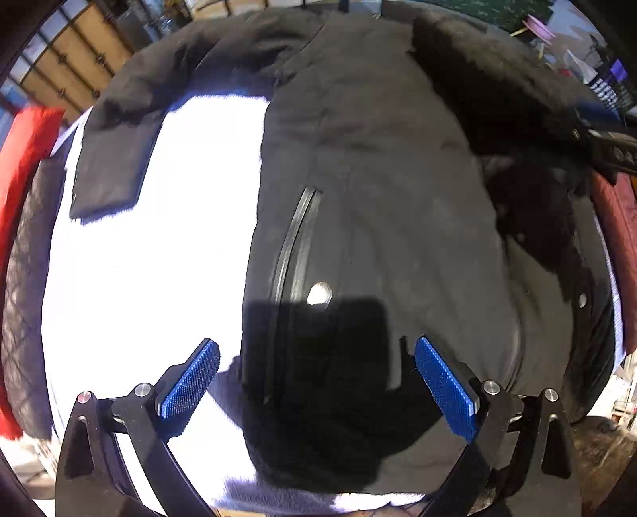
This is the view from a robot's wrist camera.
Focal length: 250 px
What's the range from the camera to the spot at [378, 207]?
=> 0.171 m
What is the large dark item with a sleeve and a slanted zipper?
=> A black jacket
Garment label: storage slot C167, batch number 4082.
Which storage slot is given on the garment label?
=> The label gives storage slot C167.
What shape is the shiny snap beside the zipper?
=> The snap is round.
What's the camera depth reading for the white sheet at [159, 278]?
=> 0.204 m
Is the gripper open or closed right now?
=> Open
I want the depth gap: how far behind the silver snap at [319, 295] is the spot at pixel [241, 218]?
=> 0.060 m
